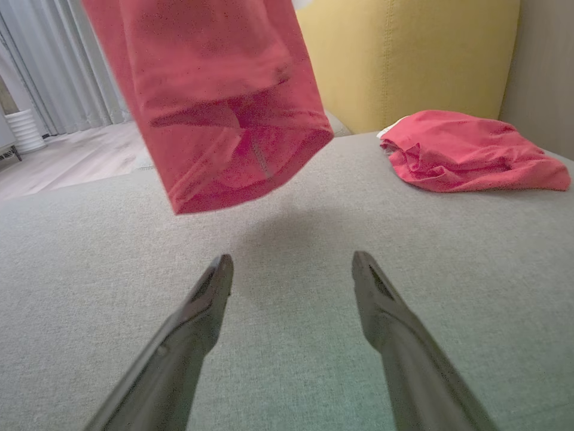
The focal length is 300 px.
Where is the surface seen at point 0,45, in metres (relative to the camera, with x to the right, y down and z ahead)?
(-2.949, -1.758, 3.011)

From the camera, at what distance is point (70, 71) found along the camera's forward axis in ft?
10.784

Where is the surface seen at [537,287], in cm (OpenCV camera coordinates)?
(17.2, 4.9, 19.4)

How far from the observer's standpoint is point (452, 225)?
250 mm

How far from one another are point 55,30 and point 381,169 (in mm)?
4174

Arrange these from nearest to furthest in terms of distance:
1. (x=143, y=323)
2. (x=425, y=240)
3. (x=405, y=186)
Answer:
(x=143, y=323) < (x=425, y=240) < (x=405, y=186)

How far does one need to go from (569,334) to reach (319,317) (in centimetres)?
15.2

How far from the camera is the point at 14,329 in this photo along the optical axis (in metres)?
0.210

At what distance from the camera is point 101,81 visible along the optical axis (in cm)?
338.3

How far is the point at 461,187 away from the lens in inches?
11.33

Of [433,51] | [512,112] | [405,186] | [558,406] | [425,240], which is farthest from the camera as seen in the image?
[512,112]

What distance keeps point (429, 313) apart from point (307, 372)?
88 millimetres

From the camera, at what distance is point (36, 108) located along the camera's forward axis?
3.376 m

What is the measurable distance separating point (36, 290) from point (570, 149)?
834 millimetres

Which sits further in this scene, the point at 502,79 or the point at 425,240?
the point at 502,79

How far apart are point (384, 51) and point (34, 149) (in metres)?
3.482

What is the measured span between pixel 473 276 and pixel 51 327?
1.017ft

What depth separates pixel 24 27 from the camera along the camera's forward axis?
9.992 feet

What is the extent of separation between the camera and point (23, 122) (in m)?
2.736

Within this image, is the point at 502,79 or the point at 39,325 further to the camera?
the point at 502,79

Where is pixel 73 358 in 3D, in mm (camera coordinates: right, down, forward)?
(-143, 96, 187)

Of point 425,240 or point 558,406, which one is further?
point 425,240

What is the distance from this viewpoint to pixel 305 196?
1.026 feet
